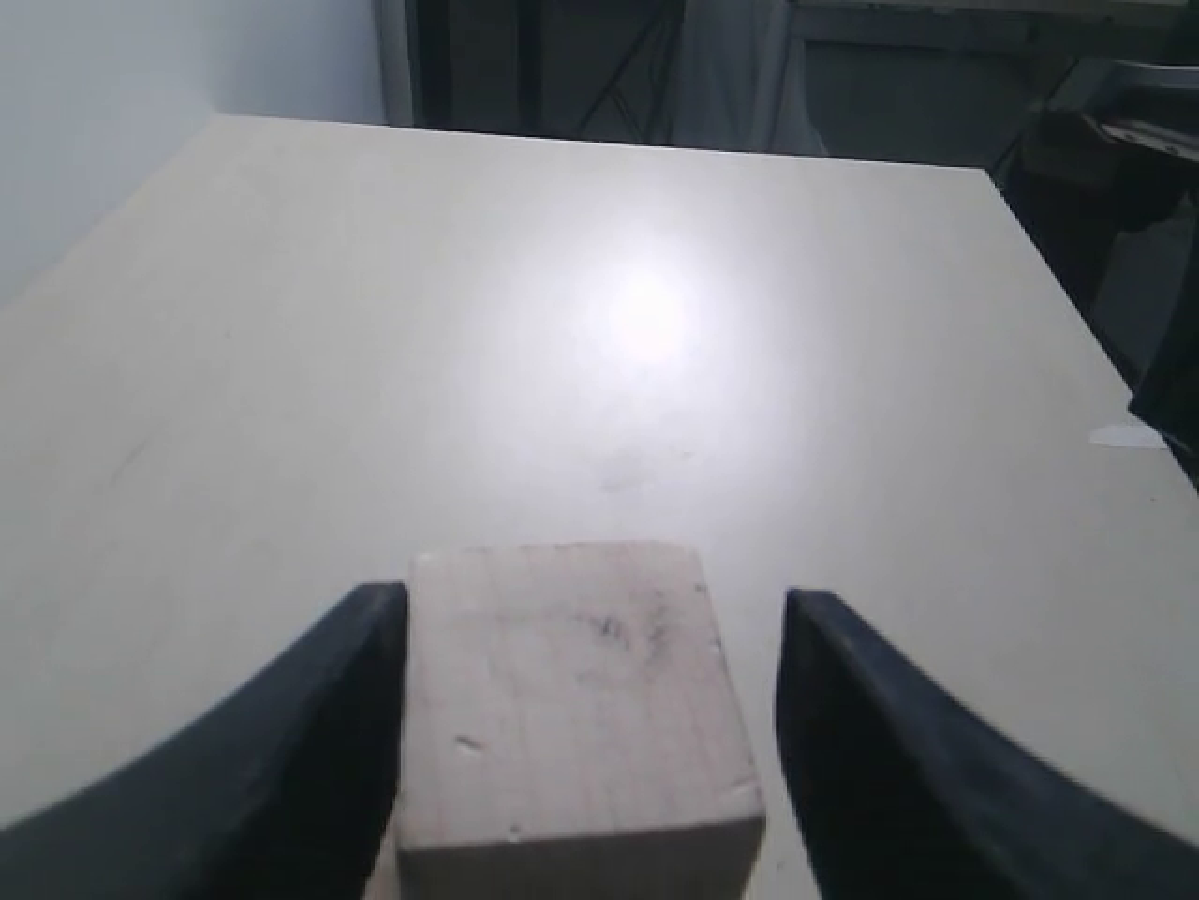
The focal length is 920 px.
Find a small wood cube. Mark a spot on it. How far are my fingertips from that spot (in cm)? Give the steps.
Where the fingertips would meet: pixel (608, 654), depth ≈ 12.0 cm
Small wood cube: pixel (581, 760), depth ≈ 10.0 cm
Forward = object depth - fingertip depth = 10.0 - 12.0 = -2.0 cm
Right of the fingertips ≈ -0.3 cm
Down from the fingertips ≈ 0.6 cm
Straight-line distance = sqrt(forward^2 + right^2 + down^2) = sqrt((-2.0)^2 + (-0.3)^2 + 0.6^2) = 2.1 cm
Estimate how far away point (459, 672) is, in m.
0.108
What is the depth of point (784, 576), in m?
0.434
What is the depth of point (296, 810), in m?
0.078
